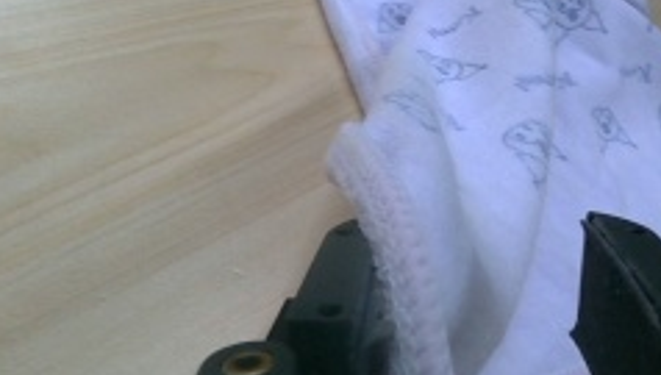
**Between the rolled hem @ (417,309) and pixel (212,334), which is nearer the lens?**
the rolled hem @ (417,309)

**Need to know if pixel (395,284) is further from the camera than pixel (545,370). (Y/N)**
N

**What's the depth of pixel (34,301) in this frame? Report lengths in millimetres.**
161 mm

